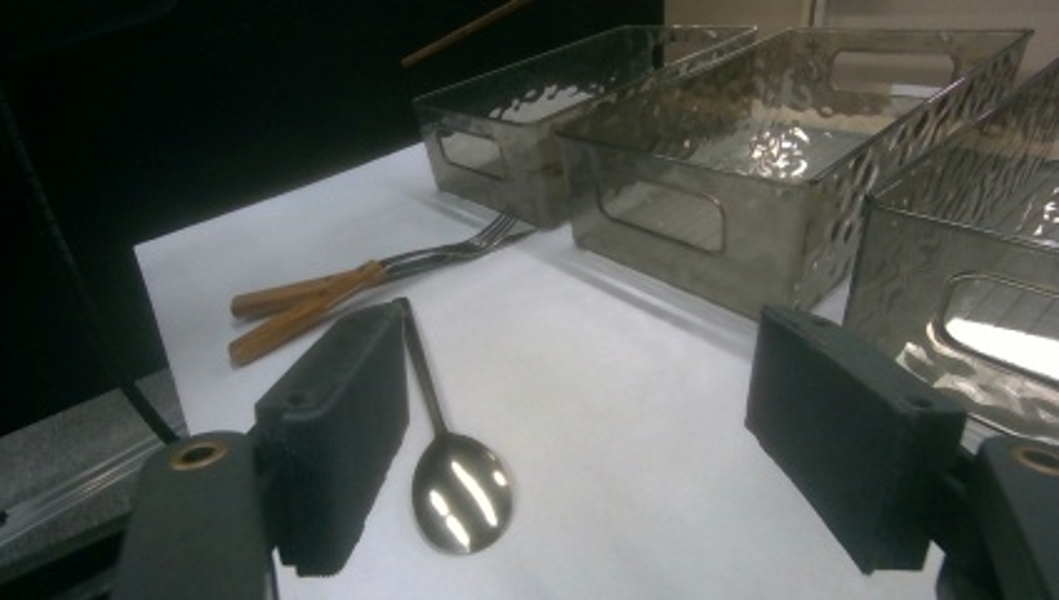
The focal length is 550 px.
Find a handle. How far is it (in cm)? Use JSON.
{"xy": [303, 316], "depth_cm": 31.8}
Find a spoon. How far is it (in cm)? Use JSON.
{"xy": [460, 481], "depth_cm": 21.7}
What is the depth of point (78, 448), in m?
1.206
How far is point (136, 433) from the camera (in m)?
1.219
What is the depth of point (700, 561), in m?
0.178
